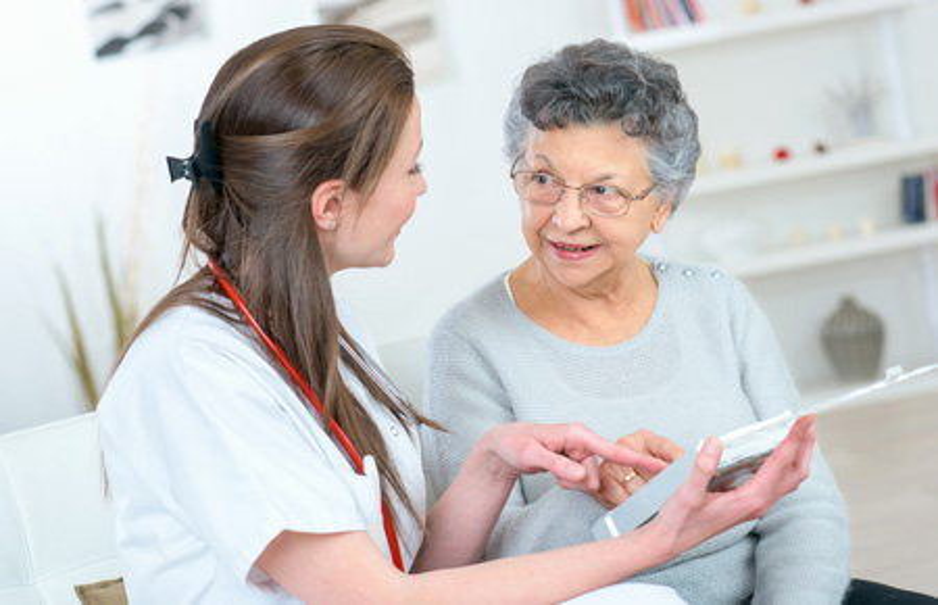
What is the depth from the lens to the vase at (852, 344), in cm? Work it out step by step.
Edges: (851, 295), (851, 382)
True size across the line of sight ≈ 36.1 cm
Apparent size = 382 - 295 = 87 px
Focal length ≈ 1230 px
Distance = focal length * true size / apparent size = 1230 * 36.1 / 87 = 510.4 cm
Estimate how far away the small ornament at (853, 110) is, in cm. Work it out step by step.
Edges: (842, 81), (876, 134)
True size across the line of sight ≈ 26.4 cm
Apparent size = sqrt((876 - 842)^2 + (134 - 81)^2) = 63 px
Distance = focal length * true size / apparent size = 1230 * 26.4 / 63 = 515.4 cm
